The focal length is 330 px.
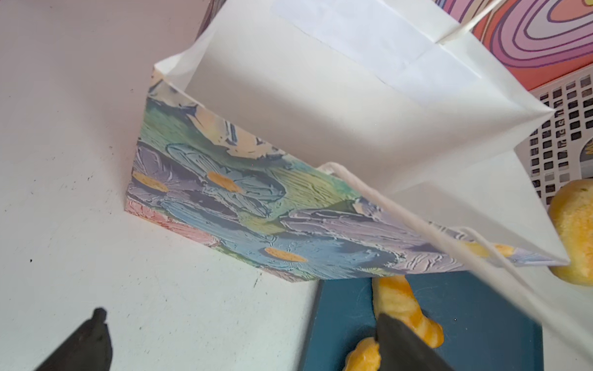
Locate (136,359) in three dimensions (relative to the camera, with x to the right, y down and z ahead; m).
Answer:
(-0.151, 0.153, 0.303)

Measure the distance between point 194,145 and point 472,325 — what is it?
507mm

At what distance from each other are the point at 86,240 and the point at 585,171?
73.4 cm

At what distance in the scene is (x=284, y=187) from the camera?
0.157m

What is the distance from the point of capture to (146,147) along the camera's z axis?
6.21 inches

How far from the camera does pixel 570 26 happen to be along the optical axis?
0.611m

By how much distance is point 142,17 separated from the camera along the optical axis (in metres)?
0.371

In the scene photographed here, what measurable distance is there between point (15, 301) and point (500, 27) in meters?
0.791

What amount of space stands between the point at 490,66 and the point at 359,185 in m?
0.123

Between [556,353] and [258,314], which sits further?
[556,353]

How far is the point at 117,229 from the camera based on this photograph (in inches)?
12.35

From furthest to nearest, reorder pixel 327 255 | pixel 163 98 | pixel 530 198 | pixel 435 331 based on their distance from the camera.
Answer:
1. pixel 435 331
2. pixel 327 255
3. pixel 530 198
4. pixel 163 98

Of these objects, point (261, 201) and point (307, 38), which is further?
point (307, 38)

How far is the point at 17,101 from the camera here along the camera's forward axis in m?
0.286

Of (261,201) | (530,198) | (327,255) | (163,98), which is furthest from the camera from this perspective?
(327,255)

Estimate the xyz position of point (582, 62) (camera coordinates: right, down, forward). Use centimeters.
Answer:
(49.4, -20.9, 66.2)

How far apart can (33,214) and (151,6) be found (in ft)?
0.884

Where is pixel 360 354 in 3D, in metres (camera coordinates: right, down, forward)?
(0.066, 0.174, 0.403)

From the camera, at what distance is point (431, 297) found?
49.4cm

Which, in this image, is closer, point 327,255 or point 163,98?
point 163,98

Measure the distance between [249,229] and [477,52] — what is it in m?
0.173

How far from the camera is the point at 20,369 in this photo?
0.256 metres

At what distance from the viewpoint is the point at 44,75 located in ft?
0.991
